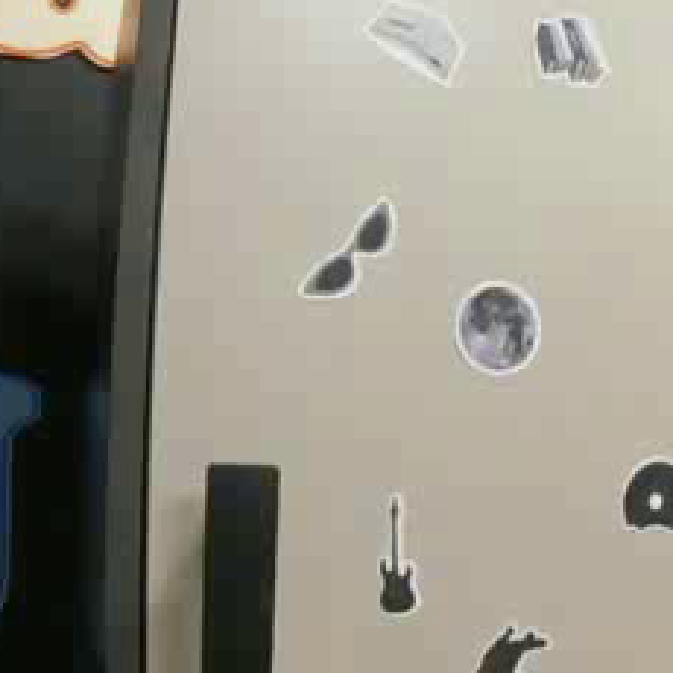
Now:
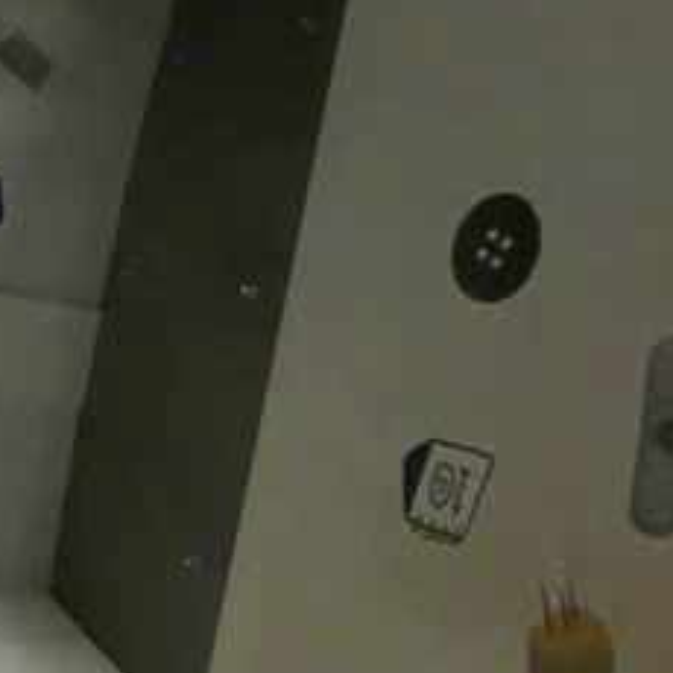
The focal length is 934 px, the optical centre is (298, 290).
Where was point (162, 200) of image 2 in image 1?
hidden
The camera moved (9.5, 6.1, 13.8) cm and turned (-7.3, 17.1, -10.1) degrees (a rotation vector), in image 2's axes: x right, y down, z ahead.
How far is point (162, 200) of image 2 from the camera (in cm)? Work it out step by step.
In image 1: hidden, so can't triangulate
Depth ≈ 59.4 cm
